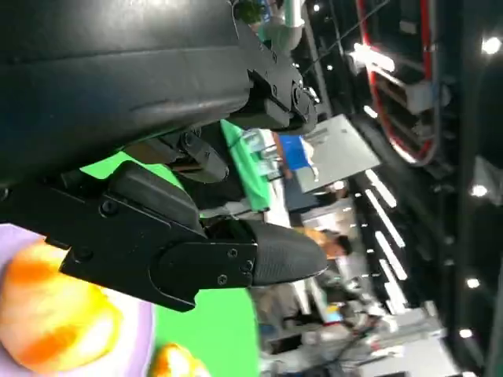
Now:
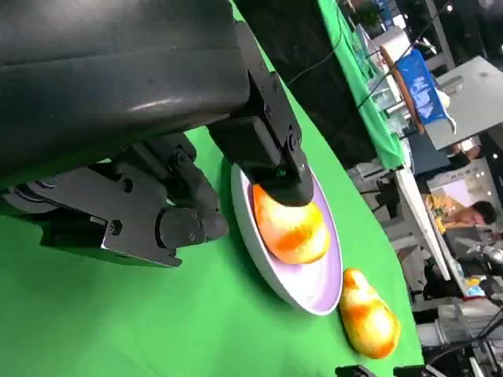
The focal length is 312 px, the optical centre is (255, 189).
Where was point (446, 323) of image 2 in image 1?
[308, 349]
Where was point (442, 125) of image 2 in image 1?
[307, 172]
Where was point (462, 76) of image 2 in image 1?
[328, 129]
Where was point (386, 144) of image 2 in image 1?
[254, 185]
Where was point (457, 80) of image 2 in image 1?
[324, 132]
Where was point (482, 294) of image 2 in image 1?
[339, 319]
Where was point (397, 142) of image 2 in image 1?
[265, 184]
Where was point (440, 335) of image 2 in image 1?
[303, 361]
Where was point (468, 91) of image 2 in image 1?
[331, 144]
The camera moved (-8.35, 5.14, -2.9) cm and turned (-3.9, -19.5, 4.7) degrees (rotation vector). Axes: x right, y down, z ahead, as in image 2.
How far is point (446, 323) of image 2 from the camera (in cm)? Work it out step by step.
In image 1: (308, 349)
Lens distortion: small
Corrected for the turn = (308, 349) rotated by (3.9, 19.5, -4.7) degrees = (439, 332)
Disparity in y = 332 - 323 = 9 px, too small to triangulate
Estimated depth ~ 228.5 cm
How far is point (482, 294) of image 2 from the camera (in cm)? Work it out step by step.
In image 1: (339, 319)
Lens distortion: small
Corrected for the turn = (339, 319) rotated by (3.9, 19.5, -4.7) degrees = (477, 302)
Disparity in y = 302 - 294 = 8 px, too small to triangulate
Estimated depth ~ 244.7 cm
